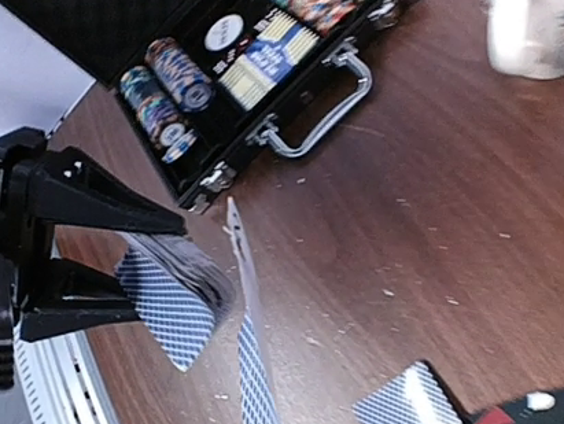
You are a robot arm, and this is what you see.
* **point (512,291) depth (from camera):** 11.2 inches
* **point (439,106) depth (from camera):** 13.8 inches
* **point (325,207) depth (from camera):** 14.7 inches
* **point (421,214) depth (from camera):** 13.0 inches
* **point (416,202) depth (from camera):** 13.2 inches
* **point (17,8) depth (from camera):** 16.8 inches
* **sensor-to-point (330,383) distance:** 12.9 inches
